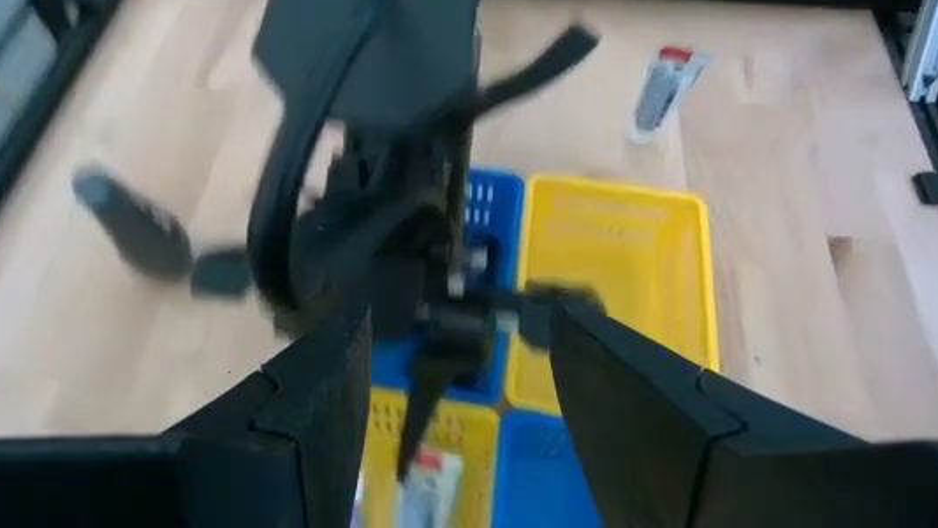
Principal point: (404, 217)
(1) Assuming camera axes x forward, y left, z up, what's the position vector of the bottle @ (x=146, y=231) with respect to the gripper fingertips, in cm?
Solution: (24.5, 17.1, 1.0)
